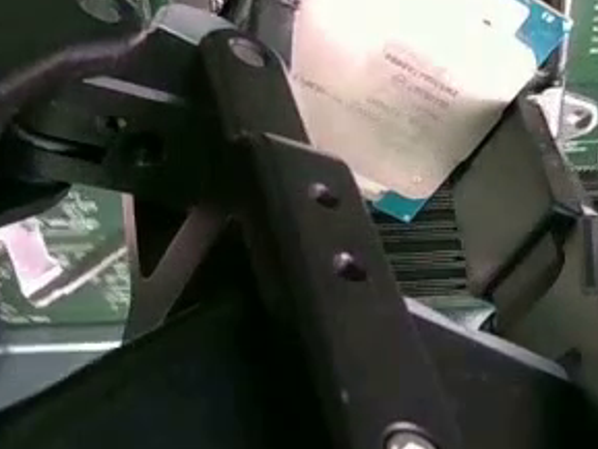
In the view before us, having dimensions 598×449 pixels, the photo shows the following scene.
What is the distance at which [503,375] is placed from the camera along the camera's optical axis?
0.09m

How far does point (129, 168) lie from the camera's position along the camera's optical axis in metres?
0.11

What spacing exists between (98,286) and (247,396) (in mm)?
178

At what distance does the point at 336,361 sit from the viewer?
2.80 inches

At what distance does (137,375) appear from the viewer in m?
0.07

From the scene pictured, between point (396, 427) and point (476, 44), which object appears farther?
point (476, 44)

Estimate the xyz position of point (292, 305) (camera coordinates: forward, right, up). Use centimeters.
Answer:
(7.6, -0.1, -0.7)

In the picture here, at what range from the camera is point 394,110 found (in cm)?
15.3

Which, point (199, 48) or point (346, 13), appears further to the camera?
point (346, 13)

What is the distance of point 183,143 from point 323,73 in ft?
0.15

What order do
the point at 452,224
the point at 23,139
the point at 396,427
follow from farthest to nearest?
the point at 452,224
the point at 23,139
the point at 396,427

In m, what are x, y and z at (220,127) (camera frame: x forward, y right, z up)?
(0.100, -0.010, 0.012)

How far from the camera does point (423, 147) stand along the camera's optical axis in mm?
159

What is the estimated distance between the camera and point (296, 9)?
0.14 meters

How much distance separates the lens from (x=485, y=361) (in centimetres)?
9.2

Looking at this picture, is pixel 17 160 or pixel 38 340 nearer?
pixel 17 160

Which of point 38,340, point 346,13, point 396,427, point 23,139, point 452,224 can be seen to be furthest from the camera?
point 38,340

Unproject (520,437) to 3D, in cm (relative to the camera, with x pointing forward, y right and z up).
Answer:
(8.5, 2.2, -2.1)

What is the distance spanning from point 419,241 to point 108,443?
0.17 metres

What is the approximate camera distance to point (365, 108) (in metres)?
0.15

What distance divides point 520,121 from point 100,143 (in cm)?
7.9

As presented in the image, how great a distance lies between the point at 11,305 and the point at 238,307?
0.19 m

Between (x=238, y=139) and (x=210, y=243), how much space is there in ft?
0.04
